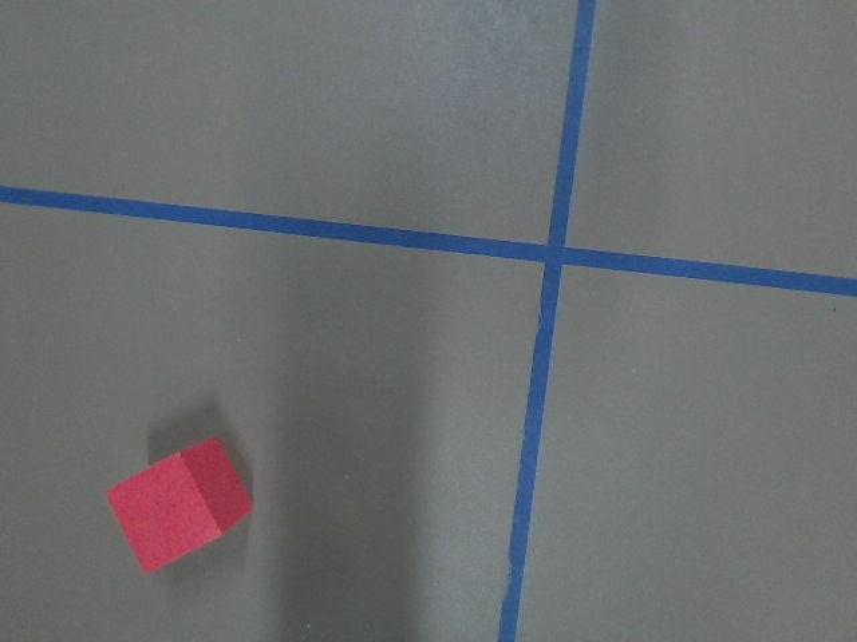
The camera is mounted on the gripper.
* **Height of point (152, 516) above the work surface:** 2.0 in
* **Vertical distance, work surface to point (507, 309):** 0.0 in
